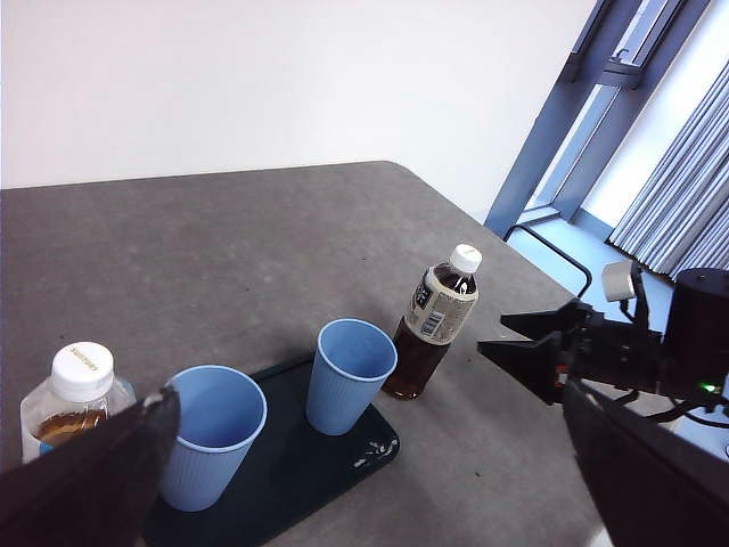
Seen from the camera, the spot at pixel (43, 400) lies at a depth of 29.2cm.
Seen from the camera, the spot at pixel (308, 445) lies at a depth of 54.4cm.
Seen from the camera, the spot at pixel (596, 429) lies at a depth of 10.4cm.
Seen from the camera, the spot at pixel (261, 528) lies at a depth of 46.0cm.
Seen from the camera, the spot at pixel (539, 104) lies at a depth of 162.3cm.
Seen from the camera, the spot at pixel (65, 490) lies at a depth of 8.3cm.
